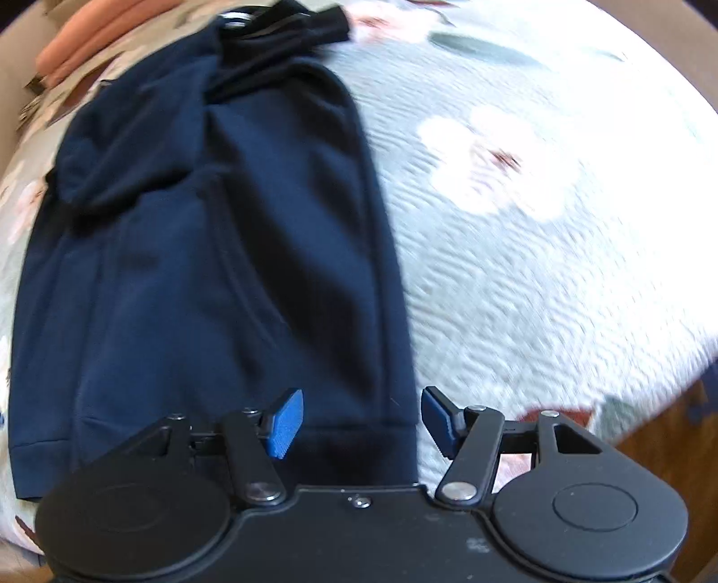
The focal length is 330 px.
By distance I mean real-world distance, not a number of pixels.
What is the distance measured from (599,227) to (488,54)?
28.4 cm

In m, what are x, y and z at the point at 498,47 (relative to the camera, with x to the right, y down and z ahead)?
(0.190, -0.375, 0.327)

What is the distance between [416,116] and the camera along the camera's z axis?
11.30 inches

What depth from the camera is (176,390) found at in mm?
208

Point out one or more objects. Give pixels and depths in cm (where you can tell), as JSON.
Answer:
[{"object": "wooden floor", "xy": [663, 425]}, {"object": "pale floral bedspread", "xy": [515, 224], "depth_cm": 24.5}]

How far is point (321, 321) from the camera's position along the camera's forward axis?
0.713 feet

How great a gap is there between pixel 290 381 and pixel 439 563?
182 millimetres

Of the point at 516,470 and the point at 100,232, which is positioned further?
the point at 100,232

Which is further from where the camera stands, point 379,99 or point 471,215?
point 379,99

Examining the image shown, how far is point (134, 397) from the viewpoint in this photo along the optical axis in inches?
7.74

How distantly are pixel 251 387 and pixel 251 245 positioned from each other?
0.346ft

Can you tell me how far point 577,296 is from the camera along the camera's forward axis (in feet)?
0.731

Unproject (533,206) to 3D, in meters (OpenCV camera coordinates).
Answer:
(0.145, -0.092, 0.248)

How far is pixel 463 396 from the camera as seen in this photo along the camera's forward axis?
0.207m

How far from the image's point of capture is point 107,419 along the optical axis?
0.595ft

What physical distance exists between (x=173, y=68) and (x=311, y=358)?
395 mm

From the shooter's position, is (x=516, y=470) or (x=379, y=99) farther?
(x=379, y=99)

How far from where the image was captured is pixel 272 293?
22.9cm
